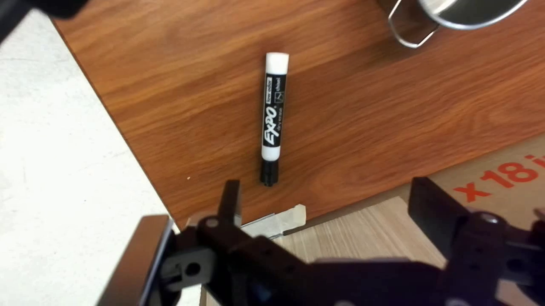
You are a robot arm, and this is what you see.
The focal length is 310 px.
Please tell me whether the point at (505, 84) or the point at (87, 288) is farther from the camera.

The point at (87, 288)

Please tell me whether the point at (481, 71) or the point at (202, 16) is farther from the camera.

The point at (481, 71)

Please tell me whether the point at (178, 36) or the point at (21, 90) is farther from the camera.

The point at (21, 90)

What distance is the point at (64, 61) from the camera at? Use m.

0.880 m

